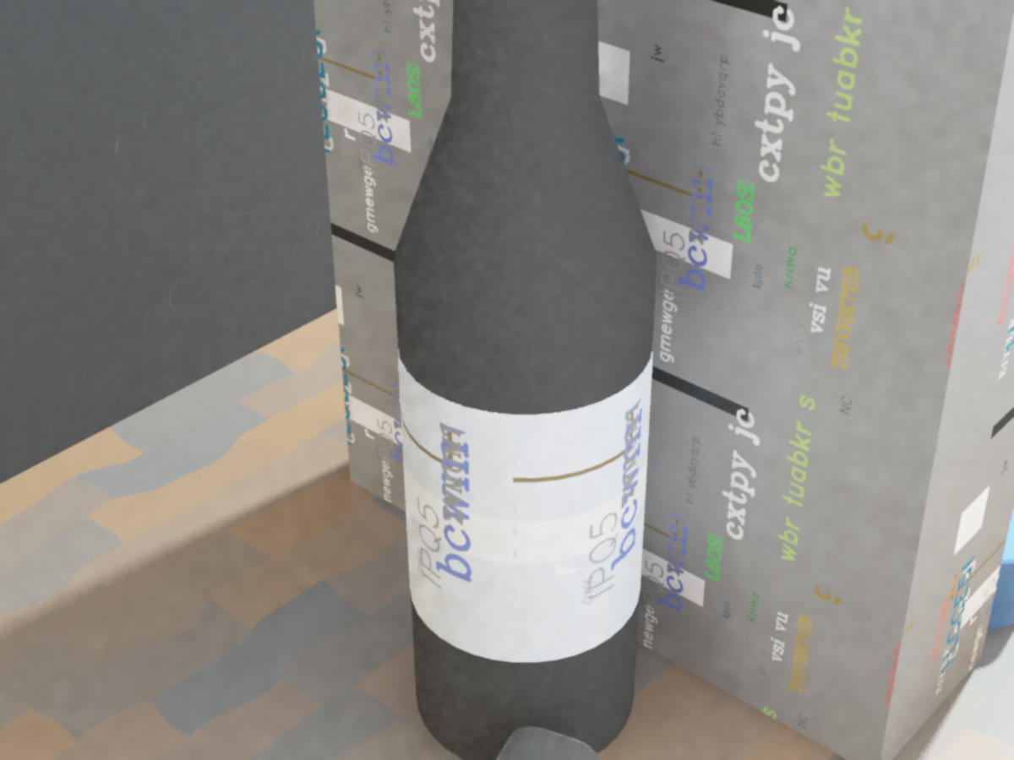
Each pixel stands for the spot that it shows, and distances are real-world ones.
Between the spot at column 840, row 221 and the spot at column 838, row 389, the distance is 4.2 centimeters.
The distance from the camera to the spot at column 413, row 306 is 35.8 centimeters.
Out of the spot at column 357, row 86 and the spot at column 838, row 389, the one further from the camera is the spot at column 357, row 86.
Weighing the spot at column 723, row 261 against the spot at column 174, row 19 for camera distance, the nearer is the spot at column 723, row 261.
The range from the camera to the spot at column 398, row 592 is 48.2 centimeters.
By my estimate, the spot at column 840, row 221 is 35.1 centimeters from the camera.
